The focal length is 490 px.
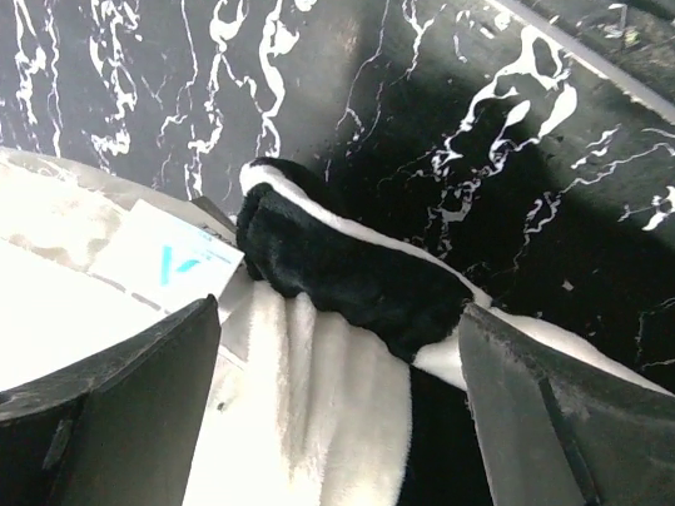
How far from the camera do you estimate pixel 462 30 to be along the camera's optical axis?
0.22 m

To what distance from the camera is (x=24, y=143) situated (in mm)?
553

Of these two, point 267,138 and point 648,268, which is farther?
point 267,138

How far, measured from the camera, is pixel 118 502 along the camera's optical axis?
0.276 ft

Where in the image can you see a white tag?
(164, 253)

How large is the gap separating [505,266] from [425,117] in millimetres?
97

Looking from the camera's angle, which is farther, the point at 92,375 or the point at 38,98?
the point at 38,98

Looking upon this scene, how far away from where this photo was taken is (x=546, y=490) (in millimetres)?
82

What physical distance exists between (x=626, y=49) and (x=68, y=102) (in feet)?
1.49

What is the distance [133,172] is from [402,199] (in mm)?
281

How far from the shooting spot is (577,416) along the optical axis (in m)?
0.07

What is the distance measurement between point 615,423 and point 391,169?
9.44 inches

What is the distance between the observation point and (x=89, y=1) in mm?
359

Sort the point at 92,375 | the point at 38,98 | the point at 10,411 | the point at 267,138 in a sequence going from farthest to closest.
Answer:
1. the point at 38,98
2. the point at 267,138
3. the point at 92,375
4. the point at 10,411

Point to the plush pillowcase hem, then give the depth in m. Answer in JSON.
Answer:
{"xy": [340, 278], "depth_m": 0.205}

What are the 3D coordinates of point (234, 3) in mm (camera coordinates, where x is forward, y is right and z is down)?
(287, -61, -147)

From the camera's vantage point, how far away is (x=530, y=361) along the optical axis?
0.09m

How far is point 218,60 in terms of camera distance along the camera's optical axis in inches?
12.58

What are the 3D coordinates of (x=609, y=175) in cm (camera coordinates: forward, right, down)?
(22.3, 12.5, -3.5)
